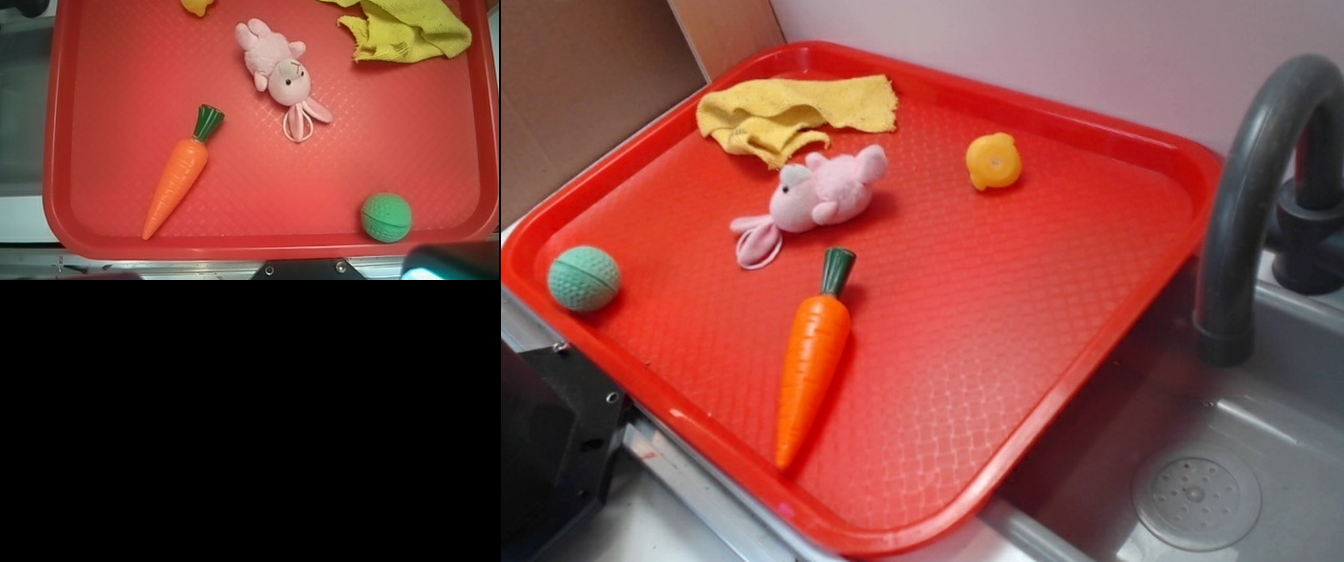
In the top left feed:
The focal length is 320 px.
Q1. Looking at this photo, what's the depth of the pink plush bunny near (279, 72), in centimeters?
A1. I'd say 26.5 centimeters.

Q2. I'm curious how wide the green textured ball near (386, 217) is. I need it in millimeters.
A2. Around 41 millimeters, I'd say.

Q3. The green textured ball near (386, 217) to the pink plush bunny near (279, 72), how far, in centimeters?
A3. Close to 15.1 centimeters.

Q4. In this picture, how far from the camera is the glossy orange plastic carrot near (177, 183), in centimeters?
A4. Roughly 26.9 centimeters from the viewpoint.

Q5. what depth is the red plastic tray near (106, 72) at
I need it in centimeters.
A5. Approximately 29.3 centimeters.

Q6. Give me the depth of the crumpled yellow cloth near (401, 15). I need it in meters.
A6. Around 0.295 meters.

